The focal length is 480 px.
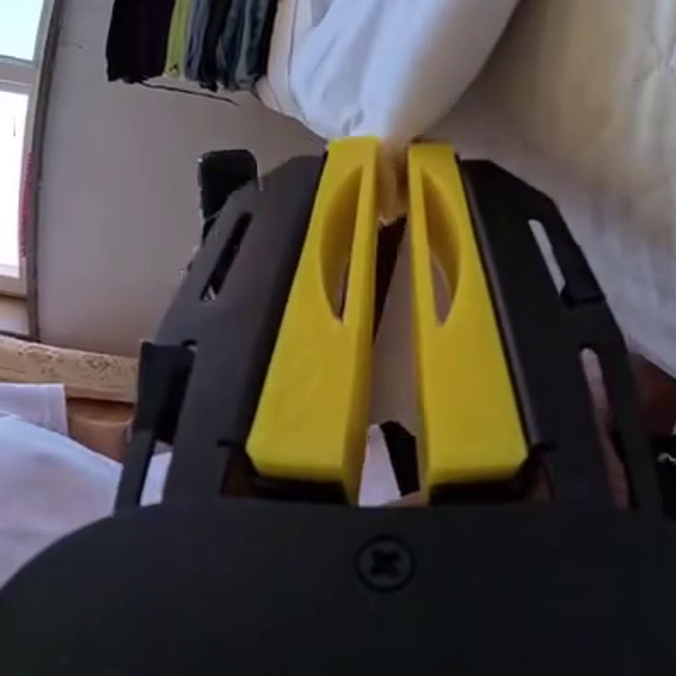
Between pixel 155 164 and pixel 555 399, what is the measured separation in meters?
1.264

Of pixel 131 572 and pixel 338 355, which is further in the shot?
pixel 338 355

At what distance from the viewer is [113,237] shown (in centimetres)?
122.3

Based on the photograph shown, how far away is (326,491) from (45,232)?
55.66 inches

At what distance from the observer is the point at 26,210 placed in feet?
3.713

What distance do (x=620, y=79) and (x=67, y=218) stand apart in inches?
54.17

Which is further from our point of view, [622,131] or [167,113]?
[167,113]

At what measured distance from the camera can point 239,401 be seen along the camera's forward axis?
0.073 meters

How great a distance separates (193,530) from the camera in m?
0.057

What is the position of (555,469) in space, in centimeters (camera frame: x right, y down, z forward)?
(2.9, 1.9, 6.2)

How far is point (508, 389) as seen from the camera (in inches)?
2.76

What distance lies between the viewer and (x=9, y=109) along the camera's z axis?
111.3 centimetres

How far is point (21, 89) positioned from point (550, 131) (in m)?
1.502

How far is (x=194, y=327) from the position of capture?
8.1 cm

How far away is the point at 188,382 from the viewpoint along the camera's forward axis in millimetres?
79

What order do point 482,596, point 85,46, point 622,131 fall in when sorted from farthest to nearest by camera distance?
point 85,46, point 622,131, point 482,596

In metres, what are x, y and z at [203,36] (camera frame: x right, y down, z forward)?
(-0.236, -0.473, 0.658)

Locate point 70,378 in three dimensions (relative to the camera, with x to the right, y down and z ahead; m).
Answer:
(-0.708, 0.140, 1.195)

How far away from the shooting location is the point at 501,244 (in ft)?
0.279

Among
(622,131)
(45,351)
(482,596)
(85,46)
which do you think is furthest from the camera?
(45,351)

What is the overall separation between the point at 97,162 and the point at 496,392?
130.6 centimetres

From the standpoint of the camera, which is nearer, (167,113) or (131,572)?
(131,572)
